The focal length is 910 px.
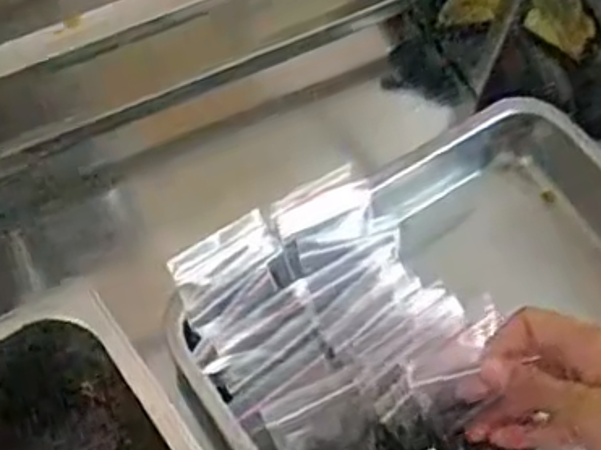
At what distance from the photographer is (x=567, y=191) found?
0.626 m

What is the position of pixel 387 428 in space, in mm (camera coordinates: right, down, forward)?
(47, 110, 502)

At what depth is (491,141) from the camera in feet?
2.110

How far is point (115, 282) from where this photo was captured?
2.597 ft

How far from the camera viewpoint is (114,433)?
1.572 feet

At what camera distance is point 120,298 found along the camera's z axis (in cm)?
79.4

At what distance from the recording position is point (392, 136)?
0.866 meters

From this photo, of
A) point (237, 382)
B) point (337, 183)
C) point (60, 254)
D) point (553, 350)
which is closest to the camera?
point (553, 350)

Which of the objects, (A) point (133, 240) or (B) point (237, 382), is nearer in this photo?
(B) point (237, 382)

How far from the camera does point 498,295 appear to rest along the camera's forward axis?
672 millimetres

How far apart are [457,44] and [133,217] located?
313 mm

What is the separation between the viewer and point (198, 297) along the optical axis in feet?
1.726

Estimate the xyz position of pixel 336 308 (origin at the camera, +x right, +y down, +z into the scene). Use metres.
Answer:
(0.021, 0.051, 0.560)

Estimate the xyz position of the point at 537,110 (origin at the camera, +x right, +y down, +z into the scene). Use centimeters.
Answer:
(15.5, -7.6, 62.0)

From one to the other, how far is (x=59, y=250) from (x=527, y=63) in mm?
405

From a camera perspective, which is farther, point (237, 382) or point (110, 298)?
point (110, 298)

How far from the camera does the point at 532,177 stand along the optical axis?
636 mm

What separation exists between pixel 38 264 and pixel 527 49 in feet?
1.395

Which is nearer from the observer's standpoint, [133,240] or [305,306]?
[305,306]

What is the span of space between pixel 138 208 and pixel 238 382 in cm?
31.3

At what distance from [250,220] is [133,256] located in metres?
0.272

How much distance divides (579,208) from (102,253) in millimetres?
391

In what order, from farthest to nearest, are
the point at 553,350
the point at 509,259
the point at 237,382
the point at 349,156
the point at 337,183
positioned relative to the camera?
the point at 349,156
the point at 509,259
the point at 337,183
the point at 237,382
the point at 553,350
